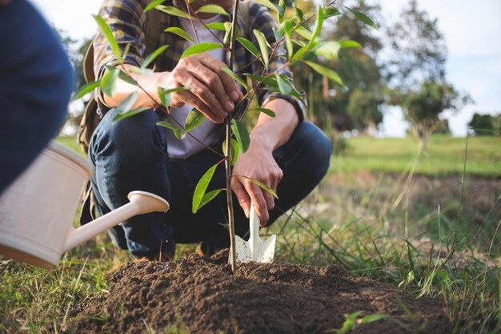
What's the distance from my viewpoint to the white t-shirt at pixel (182, 112)? (Unit: metres) Roughly is fine. Just the number. -> 1.6
So how far away from us is the blue jeans at pixel (180, 179) in this picture? (Unit: metres) Roughly is fine. Just the number. -> 1.6
distance camera the watering can spout at pixel (116, 217)
(Unit: metres) Roughly is fine. Just the number. -> 1.2
How far does the trowel at pixel (254, 243) lie from the point of view of this shot? (Unit: metres) Roughly is fine. Just the number. -> 1.3
